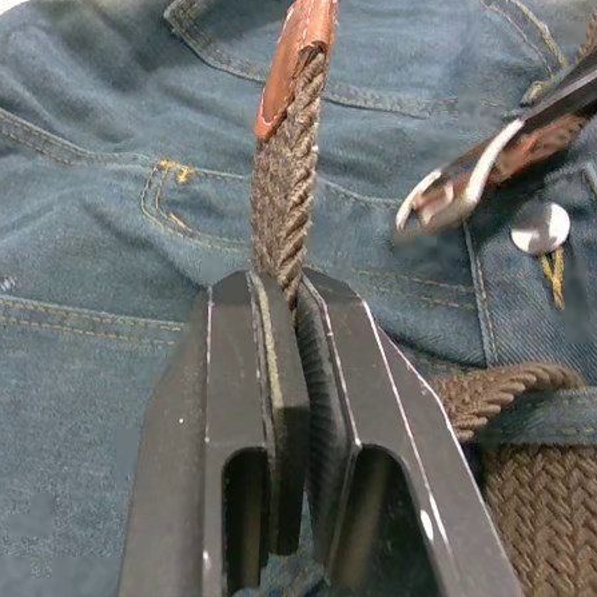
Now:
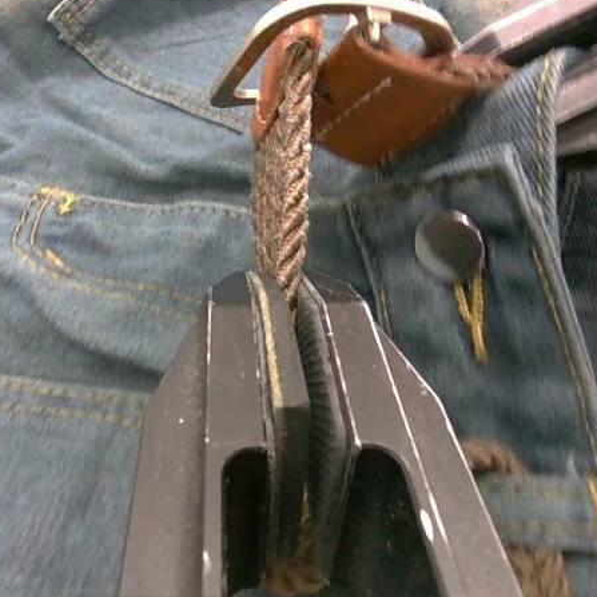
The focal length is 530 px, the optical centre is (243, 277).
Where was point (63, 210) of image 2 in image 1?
[181, 180]
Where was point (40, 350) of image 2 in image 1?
[172, 297]
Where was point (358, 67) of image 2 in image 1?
moved
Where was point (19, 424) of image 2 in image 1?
[158, 354]
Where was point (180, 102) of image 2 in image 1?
hidden
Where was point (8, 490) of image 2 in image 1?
hidden
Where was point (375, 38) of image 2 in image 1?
moved
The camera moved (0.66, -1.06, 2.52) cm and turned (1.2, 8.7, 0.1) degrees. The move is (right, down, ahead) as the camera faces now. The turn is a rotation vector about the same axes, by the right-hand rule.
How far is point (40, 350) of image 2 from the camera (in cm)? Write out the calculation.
Same point in image 1: (172, 297)
Lens distortion: small
With the camera's turn undone = (172, 297) rotated by (-1.2, -8.7, -0.1) degrees = (88, 309)
Disparity in x = 88 - 40 = 48 px
Pixels from centre = 88 - 243 = -155 px
Depth = (focal length · move right - pixels from centre · move ahead) / disparity = (530 · 0.66 - (-155) · 2.52) / 48 = (349.8 - (-390.6)) / 48 = 740.4 / 48 = 15.4 cm
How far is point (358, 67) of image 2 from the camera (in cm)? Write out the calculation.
Same point in image 1: it moved, so can't triangulate
Depth by eye ≈ 10.0 cm
